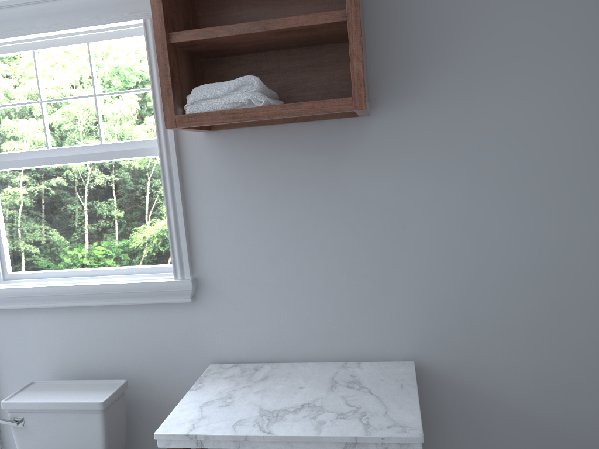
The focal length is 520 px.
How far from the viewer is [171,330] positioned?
217 centimetres

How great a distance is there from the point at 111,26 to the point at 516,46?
151 cm

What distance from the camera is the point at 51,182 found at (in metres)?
13.4

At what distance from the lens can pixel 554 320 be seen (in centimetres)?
191

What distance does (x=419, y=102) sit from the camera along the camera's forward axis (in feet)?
6.15

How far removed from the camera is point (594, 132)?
5.88ft

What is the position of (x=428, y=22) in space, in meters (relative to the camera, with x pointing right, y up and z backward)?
(0.46, 0.71, -1.83)

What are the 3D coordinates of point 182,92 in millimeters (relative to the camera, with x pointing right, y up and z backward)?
(-392, 441, -1733)

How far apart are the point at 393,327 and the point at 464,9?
1185 millimetres

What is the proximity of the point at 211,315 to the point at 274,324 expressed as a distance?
0.27 meters

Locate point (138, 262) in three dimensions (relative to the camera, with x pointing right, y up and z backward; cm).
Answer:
(-424, -100, -1371)

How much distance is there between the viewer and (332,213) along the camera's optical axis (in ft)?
6.52

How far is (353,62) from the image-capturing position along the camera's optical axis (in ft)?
5.08

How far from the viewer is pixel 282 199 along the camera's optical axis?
6.60 feet

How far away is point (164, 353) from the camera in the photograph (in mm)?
2195

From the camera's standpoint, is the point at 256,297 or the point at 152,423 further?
the point at 152,423

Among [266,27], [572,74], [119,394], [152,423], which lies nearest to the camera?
[266,27]

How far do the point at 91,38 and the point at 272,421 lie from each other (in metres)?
1.65

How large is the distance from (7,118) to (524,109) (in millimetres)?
14331

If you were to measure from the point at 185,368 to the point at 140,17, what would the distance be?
4.64 feet

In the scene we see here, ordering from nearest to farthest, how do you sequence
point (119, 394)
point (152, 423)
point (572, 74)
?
point (572, 74), point (119, 394), point (152, 423)

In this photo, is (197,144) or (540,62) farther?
(197,144)

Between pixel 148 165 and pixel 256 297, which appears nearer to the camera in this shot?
pixel 256 297
